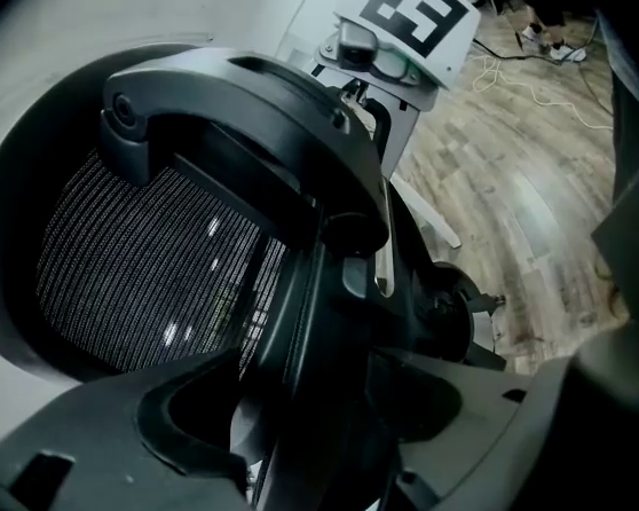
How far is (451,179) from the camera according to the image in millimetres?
1370

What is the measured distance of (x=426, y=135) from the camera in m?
1.804

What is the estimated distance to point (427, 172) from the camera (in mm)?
1673

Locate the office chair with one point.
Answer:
[155, 266]

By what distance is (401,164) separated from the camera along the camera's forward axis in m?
2.142

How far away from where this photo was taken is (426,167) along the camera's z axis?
169.7cm

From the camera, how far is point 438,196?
146.8 centimetres
